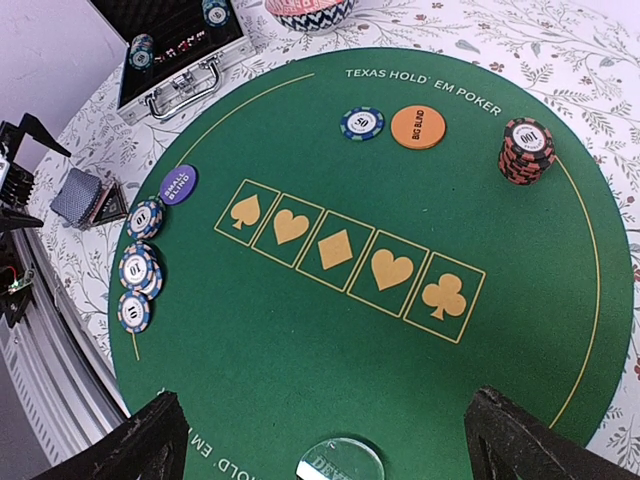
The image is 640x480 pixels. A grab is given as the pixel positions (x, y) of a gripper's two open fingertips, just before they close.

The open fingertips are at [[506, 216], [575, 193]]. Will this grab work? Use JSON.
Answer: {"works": false, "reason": "misses"}

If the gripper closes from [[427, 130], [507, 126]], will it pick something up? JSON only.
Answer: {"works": false, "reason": "slips"}

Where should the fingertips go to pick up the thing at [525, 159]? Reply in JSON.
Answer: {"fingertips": [[486, 145], [557, 180]]}

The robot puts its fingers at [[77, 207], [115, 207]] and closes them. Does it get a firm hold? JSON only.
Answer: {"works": false, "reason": "finger_hits_object"}

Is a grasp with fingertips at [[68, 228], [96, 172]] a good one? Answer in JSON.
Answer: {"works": true}

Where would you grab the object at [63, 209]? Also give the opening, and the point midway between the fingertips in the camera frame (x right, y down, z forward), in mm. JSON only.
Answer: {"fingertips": [[74, 236], [108, 175]], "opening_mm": 89, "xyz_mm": [-288, -40, 357]}

